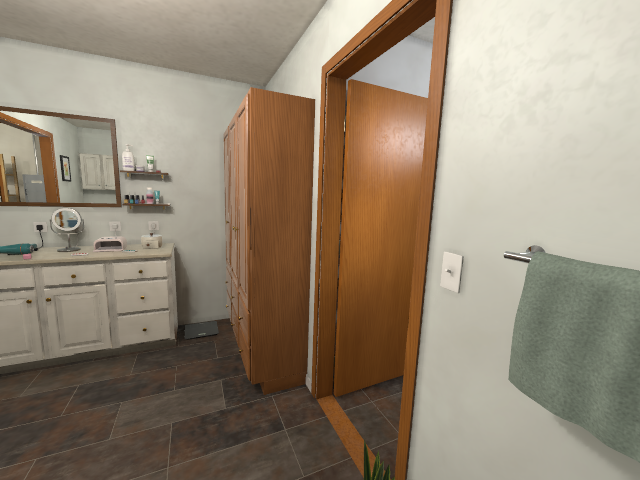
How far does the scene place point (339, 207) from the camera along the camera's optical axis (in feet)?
5.744

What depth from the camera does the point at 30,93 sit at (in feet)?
7.158

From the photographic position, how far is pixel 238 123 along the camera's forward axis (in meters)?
1.934

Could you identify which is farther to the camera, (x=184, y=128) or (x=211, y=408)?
(x=184, y=128)

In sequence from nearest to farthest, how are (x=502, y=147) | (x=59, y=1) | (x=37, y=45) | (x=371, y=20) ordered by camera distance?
(x=502, y=147), (x=371, y=20), (x=59, y=1), (x=37, y=45)

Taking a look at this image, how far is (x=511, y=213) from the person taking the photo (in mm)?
703

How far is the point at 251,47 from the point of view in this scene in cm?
210.3

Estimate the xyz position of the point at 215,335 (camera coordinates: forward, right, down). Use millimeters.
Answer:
(2715, -1007, 920)

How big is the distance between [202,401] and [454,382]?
1.665 metres

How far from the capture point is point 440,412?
0.932 meters

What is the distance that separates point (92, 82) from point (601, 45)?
3.139m

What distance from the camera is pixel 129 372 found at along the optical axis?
2126mm

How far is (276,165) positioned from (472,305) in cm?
132.1

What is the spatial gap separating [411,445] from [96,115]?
10.348 ft

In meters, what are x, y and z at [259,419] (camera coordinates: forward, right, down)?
(1.726, -0.371, 1.100)

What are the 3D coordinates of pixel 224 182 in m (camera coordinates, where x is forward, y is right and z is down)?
(2.818, -0.955, -0.575)

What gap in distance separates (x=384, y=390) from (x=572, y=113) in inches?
77.54

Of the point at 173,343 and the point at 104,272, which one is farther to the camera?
the point at 173,343

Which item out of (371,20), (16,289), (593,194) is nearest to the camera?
(593,194)

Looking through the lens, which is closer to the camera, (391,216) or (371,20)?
(371,20)

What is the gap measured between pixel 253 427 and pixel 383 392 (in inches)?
35.81

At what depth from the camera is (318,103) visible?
1720mm

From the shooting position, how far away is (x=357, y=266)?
6.005 ft
